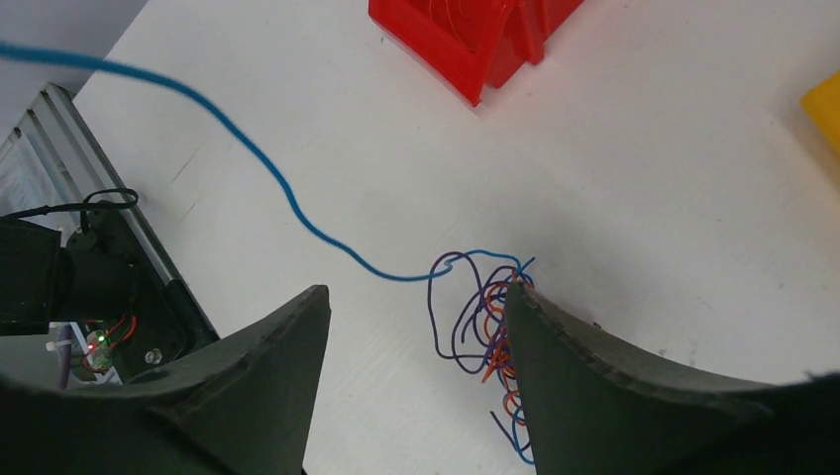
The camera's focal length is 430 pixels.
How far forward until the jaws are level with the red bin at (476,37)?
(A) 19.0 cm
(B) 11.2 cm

A

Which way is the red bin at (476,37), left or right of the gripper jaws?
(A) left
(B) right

B

